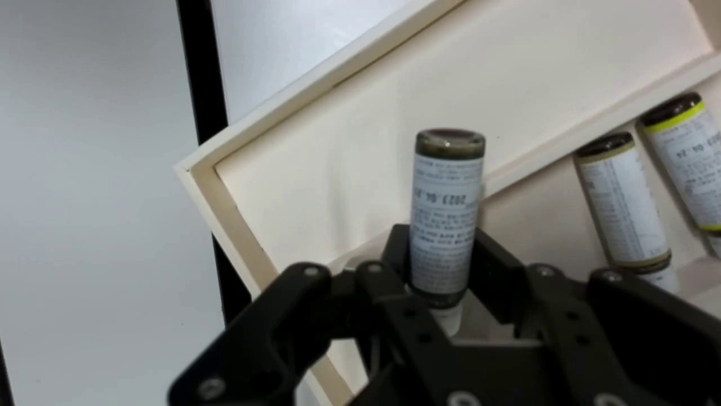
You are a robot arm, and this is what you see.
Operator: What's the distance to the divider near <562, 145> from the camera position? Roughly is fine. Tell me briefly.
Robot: Looks like 0.19 m.
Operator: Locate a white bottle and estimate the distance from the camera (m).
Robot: <448, 220>, 0.14 m
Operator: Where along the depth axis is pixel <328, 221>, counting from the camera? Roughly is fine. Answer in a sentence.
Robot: It's about 0.23 m away.
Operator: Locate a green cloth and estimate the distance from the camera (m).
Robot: I don't see a green cloth.
